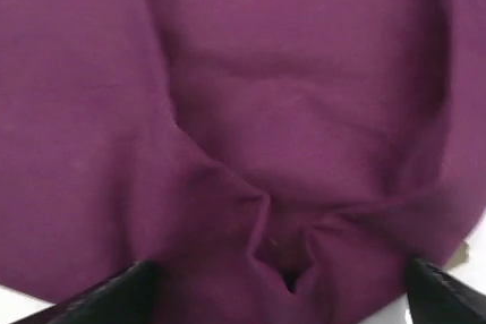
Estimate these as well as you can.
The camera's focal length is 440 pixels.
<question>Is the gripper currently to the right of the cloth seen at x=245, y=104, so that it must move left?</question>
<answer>yep</answer>
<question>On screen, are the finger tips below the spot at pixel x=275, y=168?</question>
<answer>yep</answer>
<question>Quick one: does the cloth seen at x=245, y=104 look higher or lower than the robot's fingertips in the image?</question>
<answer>higher</answer>
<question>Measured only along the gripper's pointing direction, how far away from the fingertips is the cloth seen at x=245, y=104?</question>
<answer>roughly 5 cm</answer>
